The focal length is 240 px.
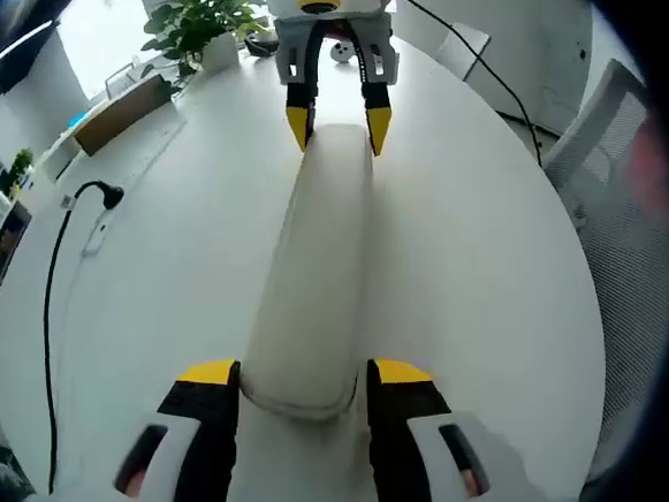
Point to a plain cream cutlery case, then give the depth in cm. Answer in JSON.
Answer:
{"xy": [316, 282], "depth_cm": 11.9}

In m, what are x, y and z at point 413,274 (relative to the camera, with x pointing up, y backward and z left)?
(-0.017, -0.169, -0.057)

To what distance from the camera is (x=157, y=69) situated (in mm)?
419

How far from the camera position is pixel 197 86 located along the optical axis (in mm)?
491

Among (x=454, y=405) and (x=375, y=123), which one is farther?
(x=375, y=123)

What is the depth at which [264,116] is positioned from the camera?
0.310 metres

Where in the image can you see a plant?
[200,17]

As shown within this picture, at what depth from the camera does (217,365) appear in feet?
0.308

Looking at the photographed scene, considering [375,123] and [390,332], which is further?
[375,123]

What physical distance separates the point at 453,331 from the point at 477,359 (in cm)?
2.8

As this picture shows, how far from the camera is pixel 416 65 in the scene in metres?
0.474

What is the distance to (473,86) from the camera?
1687 mm

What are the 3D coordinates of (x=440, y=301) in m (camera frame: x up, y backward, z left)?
(-0.035, -0.157, -0.074)

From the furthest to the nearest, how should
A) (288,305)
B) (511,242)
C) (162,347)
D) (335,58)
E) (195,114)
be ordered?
1. (335,58)
2. (195,114)
3. (511,242)
4. (162,347)
5. (288,305)

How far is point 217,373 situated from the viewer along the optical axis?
87 millimetres

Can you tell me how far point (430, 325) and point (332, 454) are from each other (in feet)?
0.337

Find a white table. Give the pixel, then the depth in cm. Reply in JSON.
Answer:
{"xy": [172, 271], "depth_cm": 17.5}

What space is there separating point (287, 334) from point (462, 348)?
0.379ft

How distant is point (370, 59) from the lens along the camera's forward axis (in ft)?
0.479

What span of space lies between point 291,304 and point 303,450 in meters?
0.093
